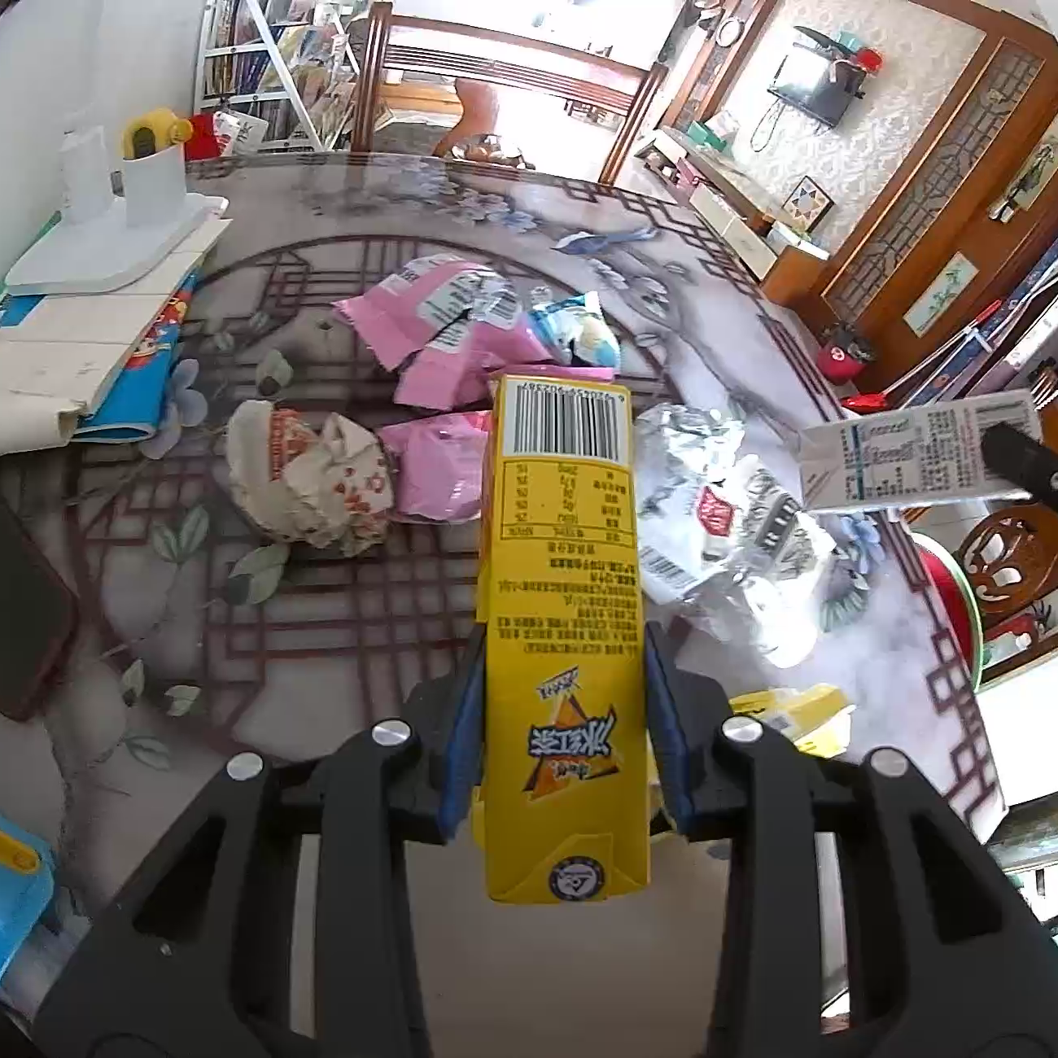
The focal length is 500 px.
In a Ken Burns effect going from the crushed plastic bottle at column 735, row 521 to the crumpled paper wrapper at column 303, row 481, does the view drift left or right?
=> Left.
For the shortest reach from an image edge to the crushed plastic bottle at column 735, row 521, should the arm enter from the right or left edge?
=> Right.
